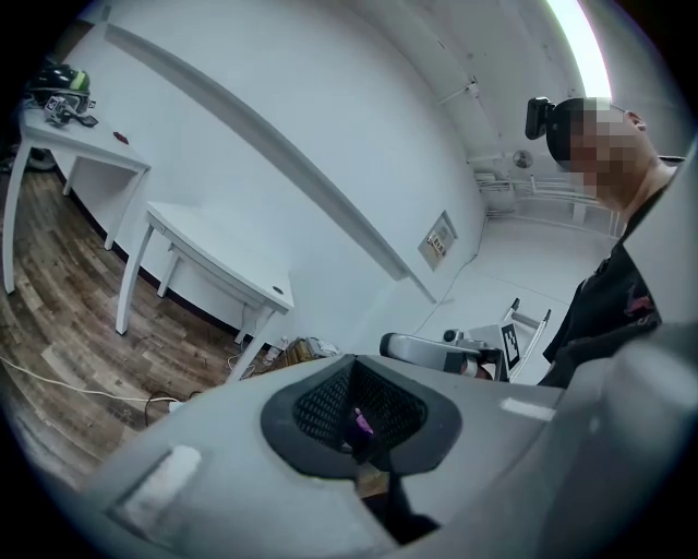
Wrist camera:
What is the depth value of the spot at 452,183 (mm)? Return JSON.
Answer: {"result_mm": 1463}
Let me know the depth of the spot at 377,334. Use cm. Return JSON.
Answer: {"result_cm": 174.7}
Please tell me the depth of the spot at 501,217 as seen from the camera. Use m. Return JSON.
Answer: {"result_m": 1.752}
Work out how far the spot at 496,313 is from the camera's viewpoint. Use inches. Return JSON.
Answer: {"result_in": 54.0}
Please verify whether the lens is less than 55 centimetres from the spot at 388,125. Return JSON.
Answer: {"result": false}
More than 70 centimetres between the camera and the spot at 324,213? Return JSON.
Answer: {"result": true}
